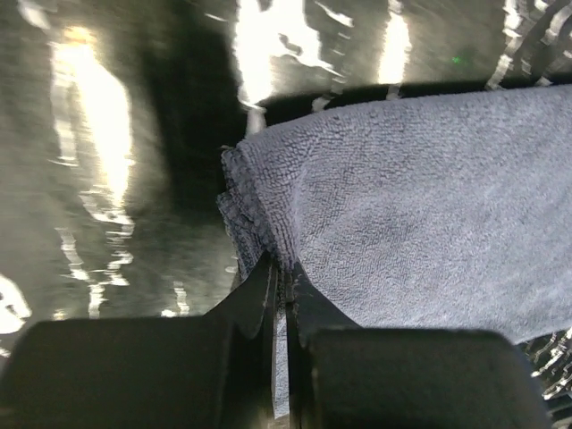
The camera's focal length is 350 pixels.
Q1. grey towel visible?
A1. yes

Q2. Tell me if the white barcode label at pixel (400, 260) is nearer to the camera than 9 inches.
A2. This photo doesn't show any white barcode label.

